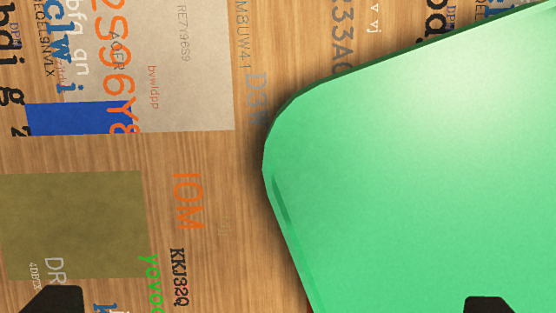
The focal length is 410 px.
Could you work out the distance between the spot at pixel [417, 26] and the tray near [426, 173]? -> 7.5cm
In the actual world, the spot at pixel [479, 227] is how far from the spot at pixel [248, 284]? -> 13.3cm
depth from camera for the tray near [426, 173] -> 21.6cm
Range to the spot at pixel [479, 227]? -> 22.3cm
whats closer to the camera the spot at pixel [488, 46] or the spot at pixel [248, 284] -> The spot at pixel [488, 46]
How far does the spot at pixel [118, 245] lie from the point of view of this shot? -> 23.3cm
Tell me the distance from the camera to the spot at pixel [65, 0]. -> 20.0cm
